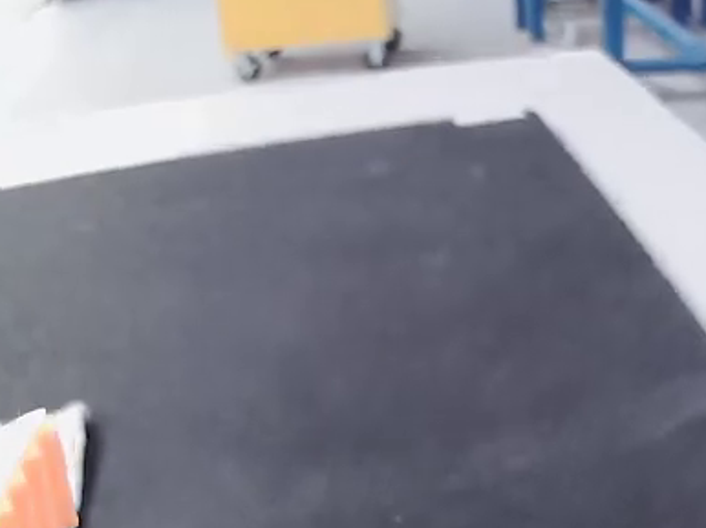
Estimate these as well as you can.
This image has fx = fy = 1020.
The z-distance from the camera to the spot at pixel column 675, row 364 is 20 inches.
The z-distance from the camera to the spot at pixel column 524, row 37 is 155 inches.
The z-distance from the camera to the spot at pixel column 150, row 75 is 156 inches.
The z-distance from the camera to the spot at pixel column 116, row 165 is 36 inches.
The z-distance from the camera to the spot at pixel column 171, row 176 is 34 inches.
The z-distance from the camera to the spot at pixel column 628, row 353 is 21 inches.
